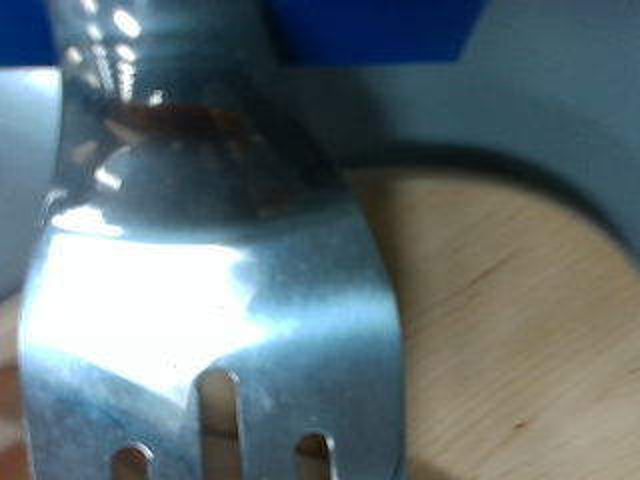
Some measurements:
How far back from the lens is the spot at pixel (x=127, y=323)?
8.0 centimetres from the camera.
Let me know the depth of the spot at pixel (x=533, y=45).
About 10.1 centimetres from the camera.
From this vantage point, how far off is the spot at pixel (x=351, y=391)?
I'd say 8.5 centimetres.
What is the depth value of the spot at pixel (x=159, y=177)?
8.0 centimetres from the camera.
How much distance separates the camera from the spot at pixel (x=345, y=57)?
Maybe 9.2 centimetres.
